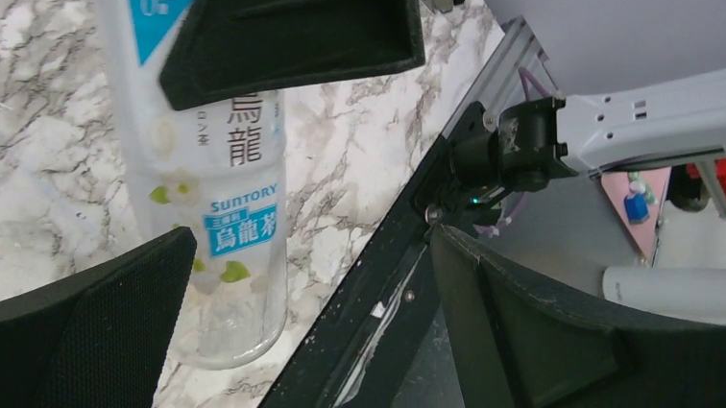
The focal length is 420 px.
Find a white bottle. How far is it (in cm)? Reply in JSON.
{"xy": [205, 167], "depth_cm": 14.4}
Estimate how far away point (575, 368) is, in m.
0.064
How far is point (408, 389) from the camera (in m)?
0.437
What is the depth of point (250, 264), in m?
0.171
